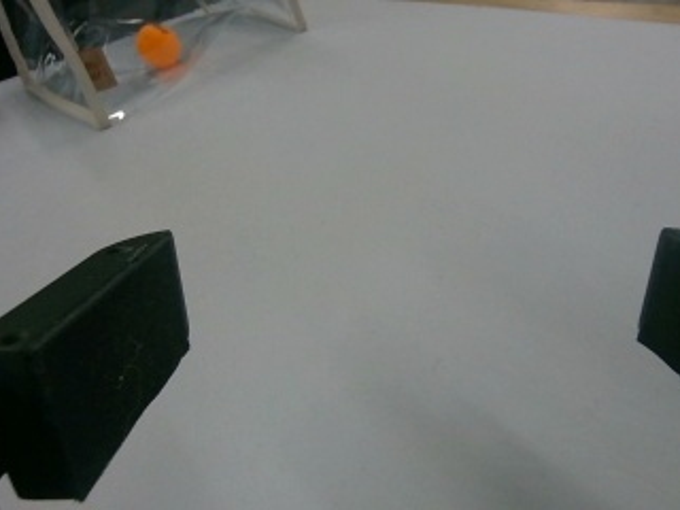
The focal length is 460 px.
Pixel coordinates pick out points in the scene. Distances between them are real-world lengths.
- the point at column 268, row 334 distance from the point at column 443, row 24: 35.7 cm
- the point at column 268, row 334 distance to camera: 19.1 cm
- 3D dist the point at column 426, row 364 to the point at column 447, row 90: 22.2 cm
